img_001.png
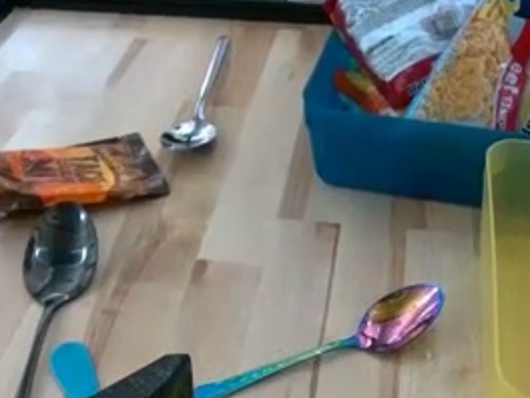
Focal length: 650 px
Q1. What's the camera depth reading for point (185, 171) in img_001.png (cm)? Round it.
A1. The depth is 49 cm.

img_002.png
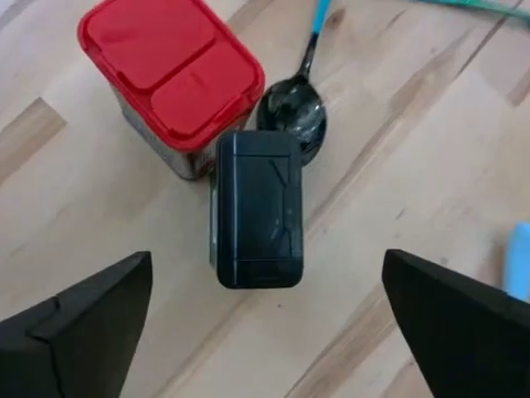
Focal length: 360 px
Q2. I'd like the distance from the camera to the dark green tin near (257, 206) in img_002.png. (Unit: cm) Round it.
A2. Around 13 cm.

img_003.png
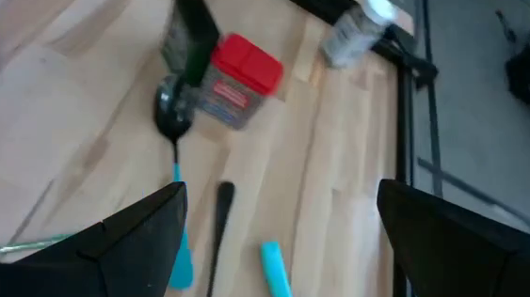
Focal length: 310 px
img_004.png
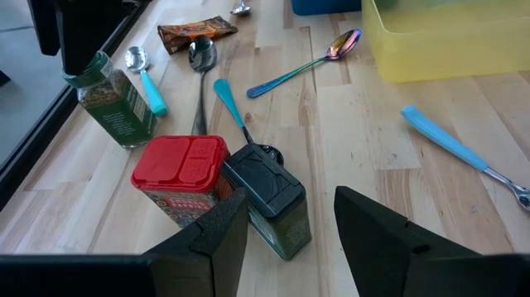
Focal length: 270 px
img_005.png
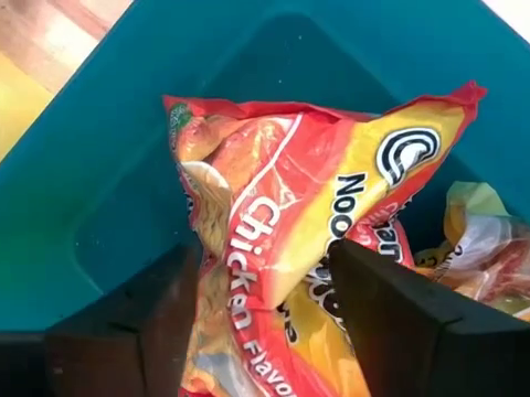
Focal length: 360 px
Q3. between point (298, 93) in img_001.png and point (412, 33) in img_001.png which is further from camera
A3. Point (298, 93) in img_001.png, by depth.

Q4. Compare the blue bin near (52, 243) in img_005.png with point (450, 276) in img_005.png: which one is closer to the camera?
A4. Point (450, 276) in img_005.png is closest.

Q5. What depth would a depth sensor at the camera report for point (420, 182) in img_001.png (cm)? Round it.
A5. Somewhere near 44 cm.

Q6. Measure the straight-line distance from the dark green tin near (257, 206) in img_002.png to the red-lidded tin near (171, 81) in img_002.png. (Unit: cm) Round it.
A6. Somewhere around 5 cm.

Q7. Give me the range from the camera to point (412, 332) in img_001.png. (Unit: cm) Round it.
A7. Roughly 35 cm from the viewpoint.

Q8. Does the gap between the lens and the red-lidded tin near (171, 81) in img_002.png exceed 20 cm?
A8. no

